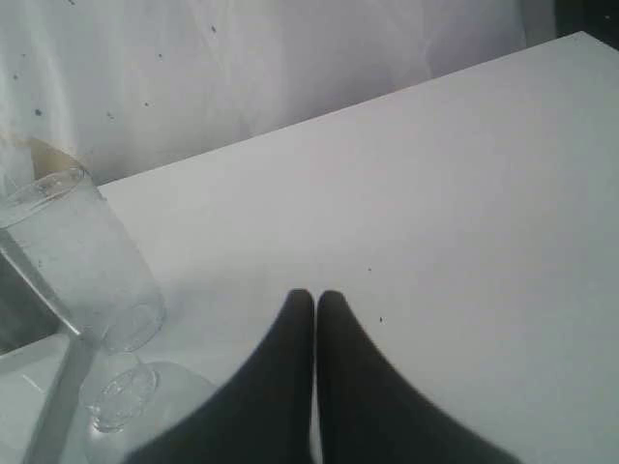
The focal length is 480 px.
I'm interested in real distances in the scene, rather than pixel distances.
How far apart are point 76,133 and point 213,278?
0.516 meters

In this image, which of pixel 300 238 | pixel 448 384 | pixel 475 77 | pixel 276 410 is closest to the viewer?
pixel 276 410

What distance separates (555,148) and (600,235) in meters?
0.135

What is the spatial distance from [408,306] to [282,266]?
0.139 metres

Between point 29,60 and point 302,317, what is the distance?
849 mm

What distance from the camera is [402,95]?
0.707 metres

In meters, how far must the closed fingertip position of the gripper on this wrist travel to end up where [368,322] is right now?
0.242

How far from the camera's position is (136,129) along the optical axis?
0.826 m

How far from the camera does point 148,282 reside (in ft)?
1.435

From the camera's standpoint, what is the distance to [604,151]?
1.395ft

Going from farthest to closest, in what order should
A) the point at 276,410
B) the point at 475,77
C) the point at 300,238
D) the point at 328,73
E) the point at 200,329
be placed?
the point at 328,73
the point at 475,77
the point at 300,238
the point at 200,329
the point at 276,410

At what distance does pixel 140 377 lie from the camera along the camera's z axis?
15.29 inches

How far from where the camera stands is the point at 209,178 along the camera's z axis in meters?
0.700

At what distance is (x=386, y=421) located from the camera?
0.215 ft

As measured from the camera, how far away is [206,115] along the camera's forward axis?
2.652 feet

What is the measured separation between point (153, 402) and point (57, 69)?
0.631m

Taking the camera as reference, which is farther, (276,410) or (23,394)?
(23,394)

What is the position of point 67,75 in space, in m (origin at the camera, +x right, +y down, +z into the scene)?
(-0.393, -0.220, 0.784)

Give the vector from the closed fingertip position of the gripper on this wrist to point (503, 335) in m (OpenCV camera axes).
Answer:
(0.122, 0.046, 0.184)

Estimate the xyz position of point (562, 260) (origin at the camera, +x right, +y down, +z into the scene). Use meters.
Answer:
(0.179, 0.035, 0.339)

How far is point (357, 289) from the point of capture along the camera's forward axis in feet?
1.272

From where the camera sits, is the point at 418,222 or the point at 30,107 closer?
the point at 418,222

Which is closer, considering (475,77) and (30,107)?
(475,77)

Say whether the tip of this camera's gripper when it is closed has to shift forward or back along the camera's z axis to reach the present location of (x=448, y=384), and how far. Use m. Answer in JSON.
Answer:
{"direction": "forward", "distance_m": 0.171}

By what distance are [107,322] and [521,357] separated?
32.3cm

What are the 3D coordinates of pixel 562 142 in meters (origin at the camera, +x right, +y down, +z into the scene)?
(0.242, -0.065, 0.458)

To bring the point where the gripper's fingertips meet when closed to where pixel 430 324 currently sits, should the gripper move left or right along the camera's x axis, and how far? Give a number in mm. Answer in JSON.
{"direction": "right", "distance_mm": 83}
